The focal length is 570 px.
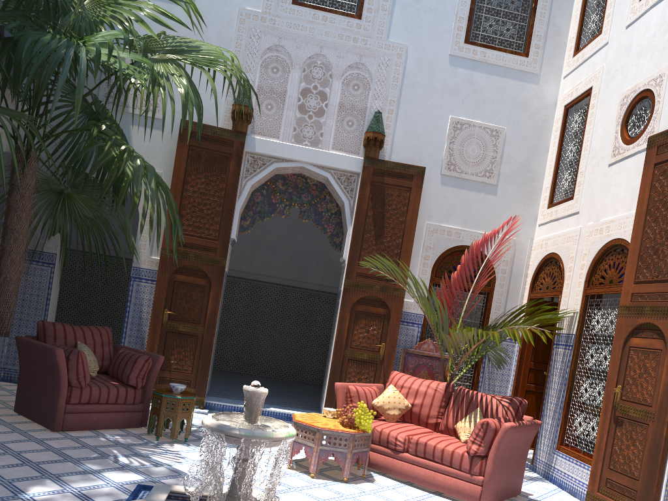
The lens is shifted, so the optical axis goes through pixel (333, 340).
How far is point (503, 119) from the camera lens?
544 cm

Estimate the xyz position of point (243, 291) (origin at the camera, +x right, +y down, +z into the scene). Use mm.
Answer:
(-1258, -689, 7958)

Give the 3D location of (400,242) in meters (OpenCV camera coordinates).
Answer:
(0.62, -0.91, 5.27)

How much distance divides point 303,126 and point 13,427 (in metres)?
3.46

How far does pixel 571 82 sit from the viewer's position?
527cm

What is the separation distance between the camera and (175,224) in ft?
13.7

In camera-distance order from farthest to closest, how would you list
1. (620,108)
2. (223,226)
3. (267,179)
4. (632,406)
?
(267,179) → (223,226) → (620,108) → (632,406)

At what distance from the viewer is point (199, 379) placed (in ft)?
16.9

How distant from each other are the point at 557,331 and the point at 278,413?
256 cm

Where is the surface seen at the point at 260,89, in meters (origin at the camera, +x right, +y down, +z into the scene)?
(-0.66, -2.27, 5.16)

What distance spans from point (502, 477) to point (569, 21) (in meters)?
4.51

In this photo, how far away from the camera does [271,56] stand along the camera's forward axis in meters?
5.17

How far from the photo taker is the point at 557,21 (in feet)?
17.9

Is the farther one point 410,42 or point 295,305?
point 295,305

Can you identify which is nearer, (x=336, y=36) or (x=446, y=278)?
(x=446, y=278)

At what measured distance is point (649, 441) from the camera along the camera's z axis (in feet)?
11.2

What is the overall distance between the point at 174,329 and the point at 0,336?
147 cm

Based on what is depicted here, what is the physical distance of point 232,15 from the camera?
16.8 ft

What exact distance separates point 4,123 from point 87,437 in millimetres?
1876

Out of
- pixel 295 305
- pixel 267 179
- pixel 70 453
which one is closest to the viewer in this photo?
pixel 70 453

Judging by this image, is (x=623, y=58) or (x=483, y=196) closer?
(x=623, y=58)

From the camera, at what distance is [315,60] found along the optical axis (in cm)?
521

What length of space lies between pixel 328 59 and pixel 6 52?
10.0 ft
